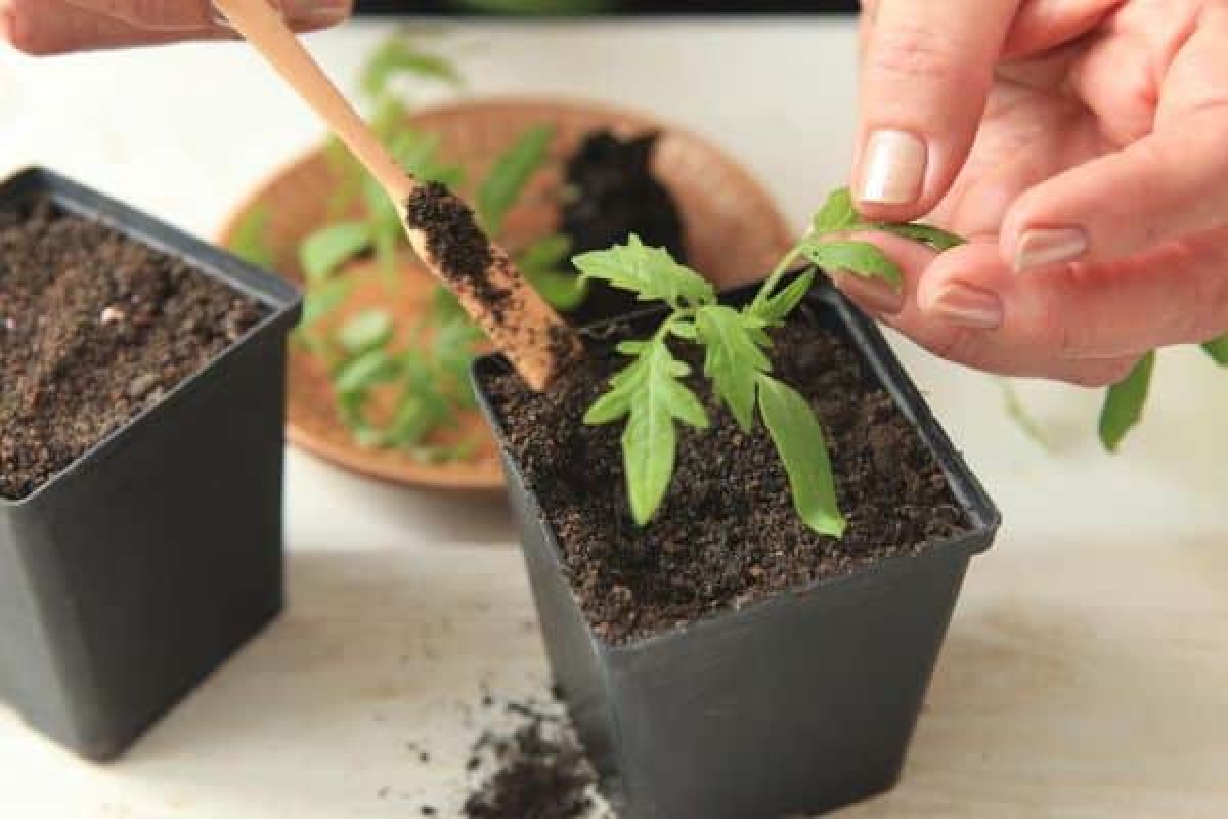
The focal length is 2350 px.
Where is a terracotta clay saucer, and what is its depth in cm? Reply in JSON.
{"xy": [473, 142], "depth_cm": 64.6}
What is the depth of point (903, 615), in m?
0.435
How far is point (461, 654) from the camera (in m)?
0.520
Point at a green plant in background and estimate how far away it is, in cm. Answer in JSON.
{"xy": [383, 238], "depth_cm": 58.8}
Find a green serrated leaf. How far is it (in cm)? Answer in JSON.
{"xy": [649, 422], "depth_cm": 39.7}
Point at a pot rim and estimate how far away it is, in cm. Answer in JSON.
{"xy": [897, 392], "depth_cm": 45.1}
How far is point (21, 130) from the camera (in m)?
0.651
